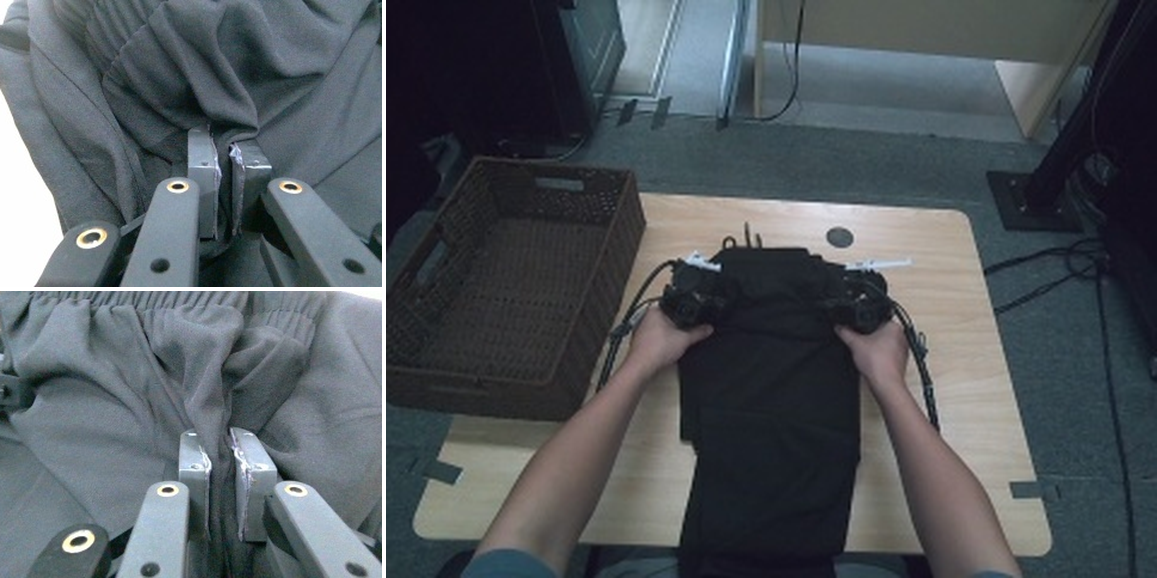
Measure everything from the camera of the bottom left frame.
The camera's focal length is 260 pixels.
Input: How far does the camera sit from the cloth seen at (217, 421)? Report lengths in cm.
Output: 10.0
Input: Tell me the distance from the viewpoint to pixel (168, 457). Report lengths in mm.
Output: 127
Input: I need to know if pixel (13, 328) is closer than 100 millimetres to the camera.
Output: No.
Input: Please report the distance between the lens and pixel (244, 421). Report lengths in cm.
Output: 12.1
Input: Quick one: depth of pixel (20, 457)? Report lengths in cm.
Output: 18.7
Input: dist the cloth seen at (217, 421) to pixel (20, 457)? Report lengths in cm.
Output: 16.0
